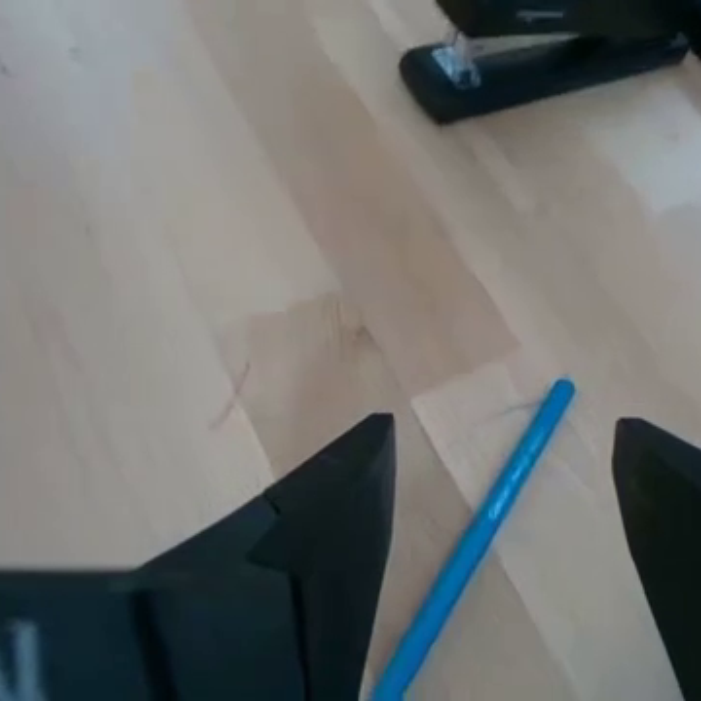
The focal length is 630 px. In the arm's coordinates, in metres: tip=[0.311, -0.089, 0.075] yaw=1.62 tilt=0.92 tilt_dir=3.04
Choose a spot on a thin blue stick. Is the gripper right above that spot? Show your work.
Thin blue stick: pixel (481, 526)
Going straight down, the gripper lands at: (421, 562)
Offset right in the picture: about 0.017 m
Offset up in the picture: about 0.011 m
Picture right, in the arm's axes = (cos(yaw), sin(yaw)) = (cos(1.62), sin(1.62)) = (-0.049, 0.999)
Picture up, in the arm's axes = (-sin(yaw), cos(yaw)) = (-0.999, -0.049)
Move = offset right * picture right + offset up * picture up = 0.017 * (-0.049, 0.999) + 0.011 * (-0.999, -0.049) = (-0.012, 0.016) m
Target = tip + move = (0.311, -0.089) + (-0.012, 0.016) = (0.299, -0.073) m
Length of the move = sqrt((-0.012)^2 + 0.016^2) = 0.02000 m
Lined up (within 0.02 m)? 0.02000 >= 0.02, so no
